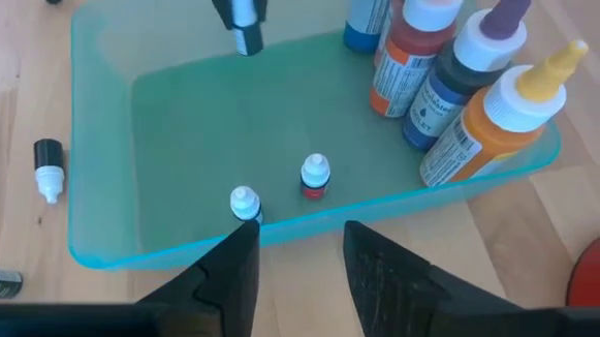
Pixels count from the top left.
Question: Suppose you stand behind the camera facing the same way. Which shoulder, right or left, is the white cap near <429, 14> closer to?
Answer: right

Question: A stop to keep the white cap near <429, 14> from being dragged toward the gripper should go on which side of the white cap near <429, 14>, left or right, in the camera's view?
Answer: left

